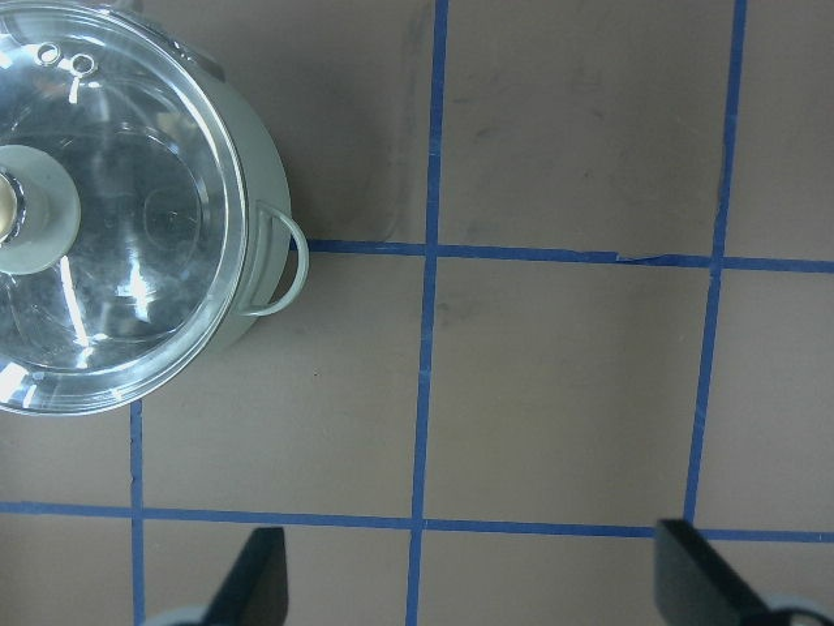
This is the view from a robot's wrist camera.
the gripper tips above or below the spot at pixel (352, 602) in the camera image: Above.
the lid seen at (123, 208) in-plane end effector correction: Left 8.0 inches and up 4.1 inches.
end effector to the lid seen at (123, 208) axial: 9.3 inches.
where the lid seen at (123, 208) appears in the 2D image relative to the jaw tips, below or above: Above.
